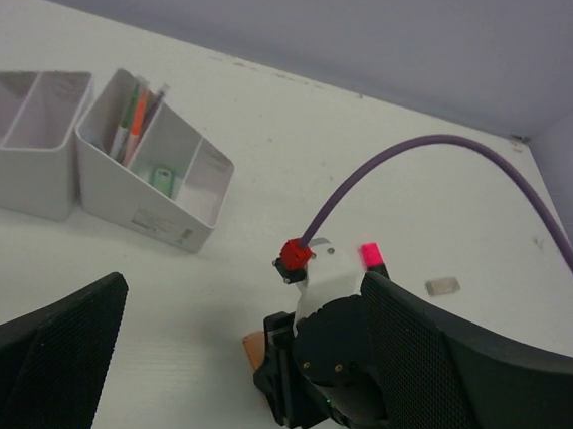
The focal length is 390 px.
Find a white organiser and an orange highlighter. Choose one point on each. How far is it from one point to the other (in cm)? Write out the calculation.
White organiser: pixel (3, 155), depth ≈ 32.3 cm
Orange highlighter: pixel (132, 140), depth ≈ 39.3 cm
Difference across the image ≈ 9.0 cm
Depth difference = 39.3 - 32.3 = 7.0 cm
Distance = √(difference across the image² + depth difference²) = √(9.0² + 7.0²) = 11.4 cm
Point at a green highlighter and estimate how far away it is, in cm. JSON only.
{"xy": [161, 180], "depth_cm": 46.4}
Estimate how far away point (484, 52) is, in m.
0.683
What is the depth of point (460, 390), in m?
0.084
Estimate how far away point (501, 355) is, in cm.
7.5
